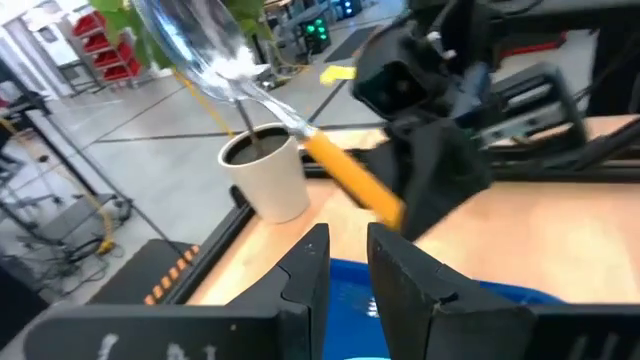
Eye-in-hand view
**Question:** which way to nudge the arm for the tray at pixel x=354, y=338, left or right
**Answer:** right

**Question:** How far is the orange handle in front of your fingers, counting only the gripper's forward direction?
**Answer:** around 3.0in

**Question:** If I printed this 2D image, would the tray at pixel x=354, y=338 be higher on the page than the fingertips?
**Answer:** no

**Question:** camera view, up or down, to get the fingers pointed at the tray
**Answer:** down

